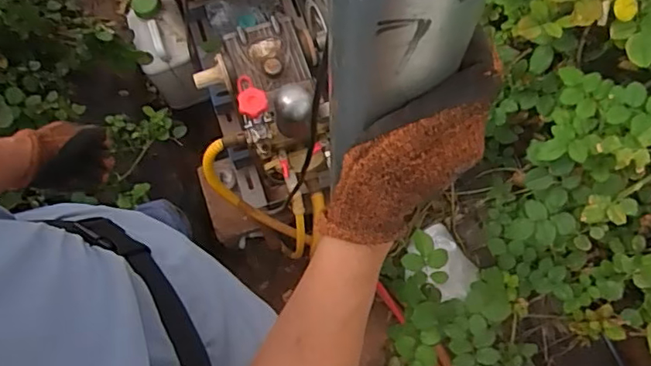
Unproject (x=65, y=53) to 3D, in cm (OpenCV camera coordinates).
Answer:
(-64.1, -32.1, 135.0)

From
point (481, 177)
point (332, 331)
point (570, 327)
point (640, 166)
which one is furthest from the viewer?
point (481, 177)

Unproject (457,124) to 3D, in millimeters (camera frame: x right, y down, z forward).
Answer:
(70, -31, 289)

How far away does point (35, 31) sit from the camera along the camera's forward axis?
1342 mm

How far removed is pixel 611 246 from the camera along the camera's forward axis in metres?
1.051

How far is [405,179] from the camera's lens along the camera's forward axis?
1.034 ft

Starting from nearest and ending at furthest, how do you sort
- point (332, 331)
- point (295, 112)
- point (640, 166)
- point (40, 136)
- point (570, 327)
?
1. point (332, 331)
2. point (40, 136)
3. point (640, 166)
4. point (295, 112)
5. point (570, 327)

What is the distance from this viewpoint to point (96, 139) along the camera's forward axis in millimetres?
736

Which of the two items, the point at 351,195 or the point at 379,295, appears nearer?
the point at 351,195

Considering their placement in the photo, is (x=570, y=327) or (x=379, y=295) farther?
(x=379, y=295)

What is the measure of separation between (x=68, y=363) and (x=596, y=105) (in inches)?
34.36

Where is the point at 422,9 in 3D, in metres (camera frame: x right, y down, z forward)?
(0.039, -0.070, 0.221)

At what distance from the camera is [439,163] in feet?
1.018

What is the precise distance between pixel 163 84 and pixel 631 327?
1.216 meters

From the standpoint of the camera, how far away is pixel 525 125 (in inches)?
46.74

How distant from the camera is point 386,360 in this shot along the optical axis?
4.189 feet

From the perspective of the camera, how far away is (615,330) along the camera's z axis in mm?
1042

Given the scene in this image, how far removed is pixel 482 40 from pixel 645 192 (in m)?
0.873

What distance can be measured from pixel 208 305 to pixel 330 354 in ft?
0.595

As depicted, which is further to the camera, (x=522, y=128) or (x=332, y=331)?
(x=522, y=128)

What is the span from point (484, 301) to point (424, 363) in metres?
0.178

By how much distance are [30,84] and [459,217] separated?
42.62 inches

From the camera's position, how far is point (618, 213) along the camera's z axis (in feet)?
2.811
